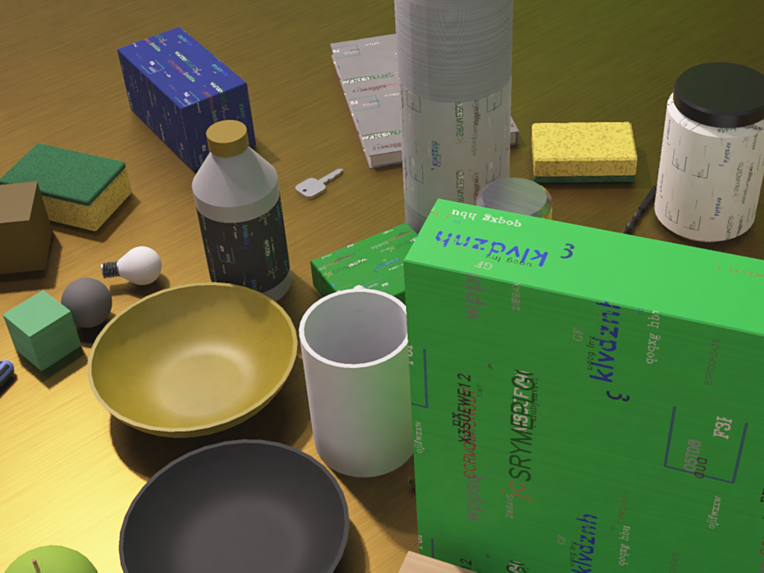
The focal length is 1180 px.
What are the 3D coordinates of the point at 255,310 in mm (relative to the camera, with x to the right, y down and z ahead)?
(-98, 18, 914)

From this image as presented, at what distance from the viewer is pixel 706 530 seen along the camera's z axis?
2.091 ft

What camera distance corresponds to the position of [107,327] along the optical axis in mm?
891

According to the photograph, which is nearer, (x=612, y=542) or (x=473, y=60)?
(x=612, y=542)

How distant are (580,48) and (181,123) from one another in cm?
43.2

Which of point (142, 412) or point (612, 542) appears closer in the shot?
point (612, 542)

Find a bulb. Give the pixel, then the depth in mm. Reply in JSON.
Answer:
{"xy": [135, 266], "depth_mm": 963}

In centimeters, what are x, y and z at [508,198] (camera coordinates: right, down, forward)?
(8.9, -6.1, 82.8)

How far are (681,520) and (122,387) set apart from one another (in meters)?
0.431

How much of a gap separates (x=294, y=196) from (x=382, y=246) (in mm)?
139

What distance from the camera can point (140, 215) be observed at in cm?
105.6

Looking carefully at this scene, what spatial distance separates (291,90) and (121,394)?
0.440 meters

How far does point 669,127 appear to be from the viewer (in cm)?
94.4

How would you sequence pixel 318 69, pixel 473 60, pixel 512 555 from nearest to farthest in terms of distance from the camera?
pixel 512 555
pixel 473 60
pixel 318 69

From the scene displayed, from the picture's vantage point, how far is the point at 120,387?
0.877 meters

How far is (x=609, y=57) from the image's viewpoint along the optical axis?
1212mm

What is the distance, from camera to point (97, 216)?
1.036 metres

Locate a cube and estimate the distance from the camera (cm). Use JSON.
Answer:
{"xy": [42, 330], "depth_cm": 89.6}

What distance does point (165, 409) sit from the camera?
872mm
